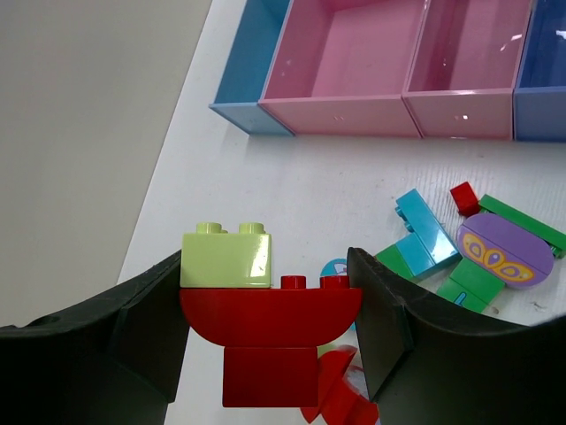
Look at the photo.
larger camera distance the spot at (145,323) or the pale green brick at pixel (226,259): pale green brick at pixel (226,259)
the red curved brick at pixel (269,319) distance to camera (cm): 12
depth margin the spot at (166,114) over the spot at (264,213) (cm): 14
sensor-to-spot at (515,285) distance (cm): 24
